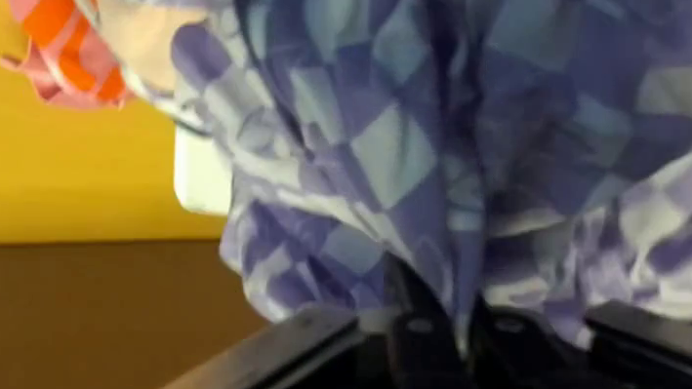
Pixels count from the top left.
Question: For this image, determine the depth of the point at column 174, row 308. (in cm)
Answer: Approx. 67 centimetres

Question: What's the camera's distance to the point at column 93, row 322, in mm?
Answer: Approx. 652 millimetres

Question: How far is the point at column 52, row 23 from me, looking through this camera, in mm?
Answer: Approx. 423 millimetres

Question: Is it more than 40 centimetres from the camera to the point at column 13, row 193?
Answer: Yep

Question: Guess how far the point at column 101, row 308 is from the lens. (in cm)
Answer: Approx. 66 centimetres

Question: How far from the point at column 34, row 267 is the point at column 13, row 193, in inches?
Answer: Approx. 3 inches

